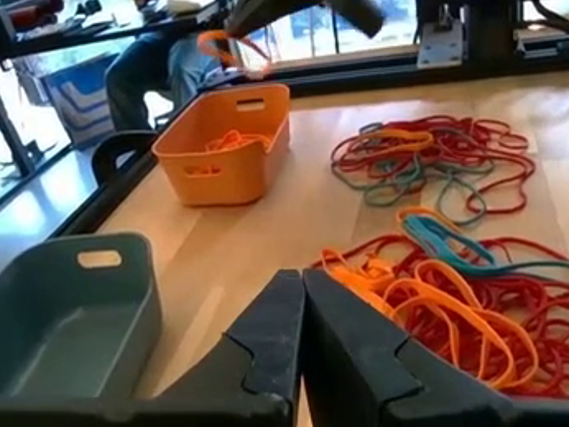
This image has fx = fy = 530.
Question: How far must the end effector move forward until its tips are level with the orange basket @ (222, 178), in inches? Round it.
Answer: around 14 inches

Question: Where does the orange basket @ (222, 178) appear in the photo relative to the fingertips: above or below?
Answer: above

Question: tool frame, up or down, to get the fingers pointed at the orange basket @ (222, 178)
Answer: down

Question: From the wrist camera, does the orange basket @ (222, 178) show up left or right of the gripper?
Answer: left

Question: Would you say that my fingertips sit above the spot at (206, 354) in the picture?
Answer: yes

